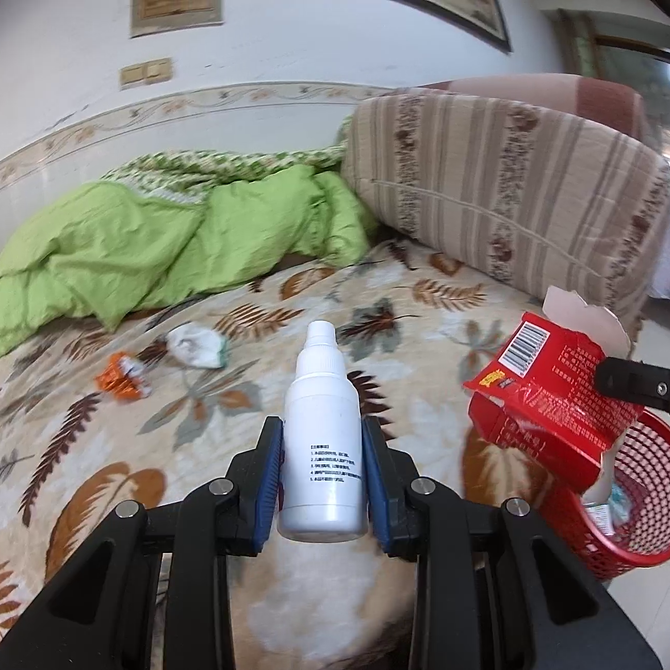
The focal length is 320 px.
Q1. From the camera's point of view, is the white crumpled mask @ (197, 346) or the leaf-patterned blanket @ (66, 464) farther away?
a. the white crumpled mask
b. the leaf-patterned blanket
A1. a.

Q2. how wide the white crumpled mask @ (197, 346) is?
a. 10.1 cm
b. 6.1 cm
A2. b.

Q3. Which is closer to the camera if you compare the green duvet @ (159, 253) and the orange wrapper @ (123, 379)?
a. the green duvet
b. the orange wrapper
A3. b.

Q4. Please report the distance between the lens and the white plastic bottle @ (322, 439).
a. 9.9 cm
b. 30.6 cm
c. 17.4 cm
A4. a.

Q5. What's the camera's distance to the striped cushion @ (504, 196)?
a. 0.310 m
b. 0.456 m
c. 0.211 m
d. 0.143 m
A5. b.

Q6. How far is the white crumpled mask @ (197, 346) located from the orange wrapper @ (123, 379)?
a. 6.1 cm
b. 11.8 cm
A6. b.

